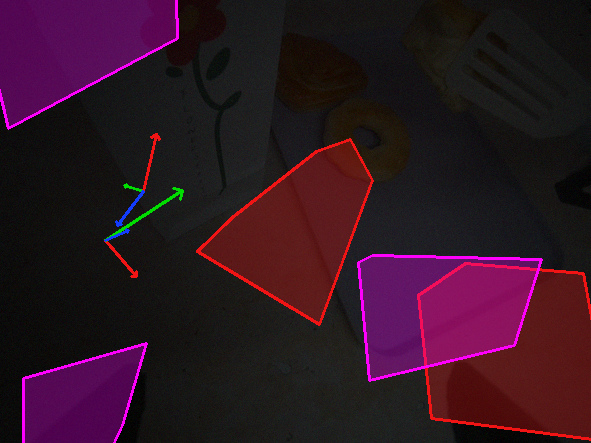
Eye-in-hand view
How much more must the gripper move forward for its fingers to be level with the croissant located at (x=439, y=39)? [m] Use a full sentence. Along where the gripper points, the separation between its tips and the croissant located at (x=439, y=39) is 0.17 m.
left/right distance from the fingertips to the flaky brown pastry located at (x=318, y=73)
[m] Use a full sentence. Laterally, the flaky brown pastry located at (x=318, y=73) lies away from the gripper tips by 0.03 m to the right.
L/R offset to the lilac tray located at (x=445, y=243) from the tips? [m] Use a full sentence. Lining my fingers up with the lilac tray located at (x=445, y=243) takes a sideways move of 0.17 m to the right.
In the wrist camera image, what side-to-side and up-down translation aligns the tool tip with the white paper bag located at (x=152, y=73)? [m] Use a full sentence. Depth aside, aligning with the white paper bag located at (x=152, y=73) needs a move of 0.07 m to the left and 0.07 m up.
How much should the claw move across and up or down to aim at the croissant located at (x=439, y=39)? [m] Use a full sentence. Aiming the tool tip at the croissant located at (x=439, y=39) without moving forward requires 0.10 m to the right and 0.09 m up.
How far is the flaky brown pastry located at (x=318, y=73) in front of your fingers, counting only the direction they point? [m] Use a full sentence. Only counting the approach direction, the flaky brown pastry located at (x=318, y=73) is forward of the fingertip plane by 0.32 m.
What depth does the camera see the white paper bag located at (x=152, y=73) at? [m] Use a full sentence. Seen from the camera, the white paper bag located at (x=152, y=73) lies at a depth of 0.15 m.
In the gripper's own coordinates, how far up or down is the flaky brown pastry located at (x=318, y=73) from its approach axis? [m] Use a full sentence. In the end effector frame, the vertical misalignment between the approach axis and the flaky brown pastry located at (x=318, y=73) is 0.05 m up.
